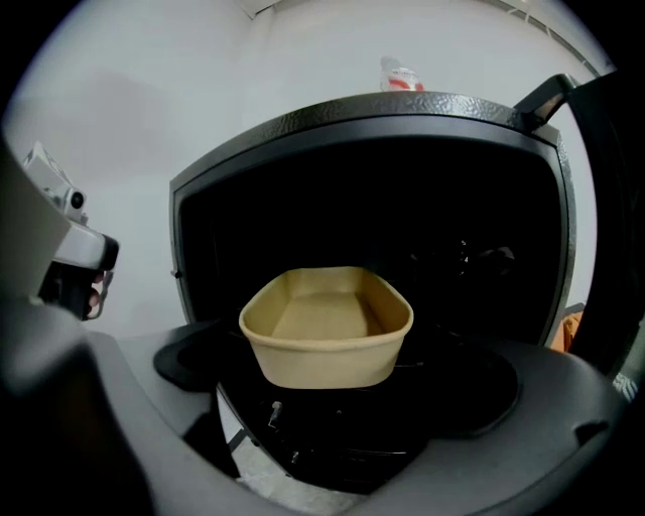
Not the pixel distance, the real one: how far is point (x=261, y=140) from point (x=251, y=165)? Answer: 1.9 cm.
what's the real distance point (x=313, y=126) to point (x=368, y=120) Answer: 3.2 cm.
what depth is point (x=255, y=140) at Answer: 8.7 cm.
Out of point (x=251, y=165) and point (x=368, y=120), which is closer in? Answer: Point (x=368, y=120).
